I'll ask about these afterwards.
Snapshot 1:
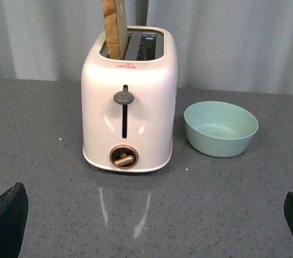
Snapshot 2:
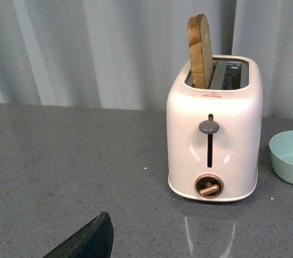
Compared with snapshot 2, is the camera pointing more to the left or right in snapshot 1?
right
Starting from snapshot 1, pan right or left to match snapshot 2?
left
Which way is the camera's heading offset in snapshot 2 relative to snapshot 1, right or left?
left
